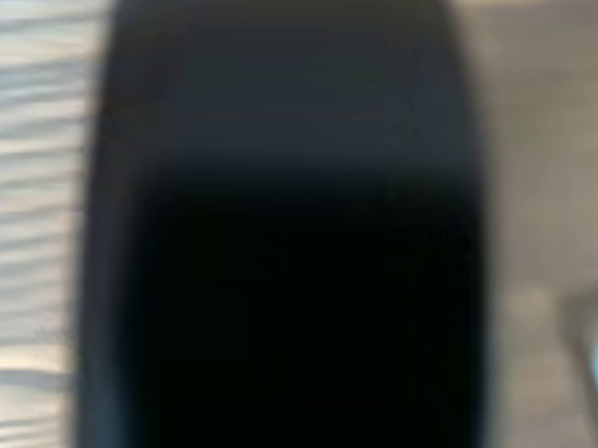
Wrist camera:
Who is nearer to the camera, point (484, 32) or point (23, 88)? point (23, 88)
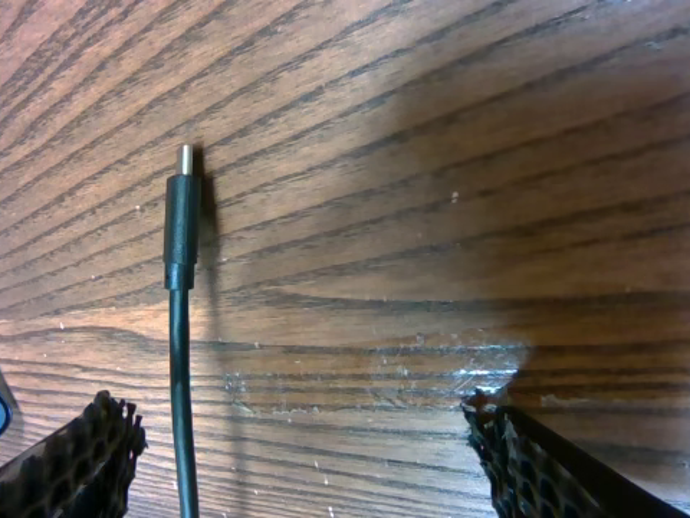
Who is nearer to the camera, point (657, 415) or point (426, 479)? point (657, 415)
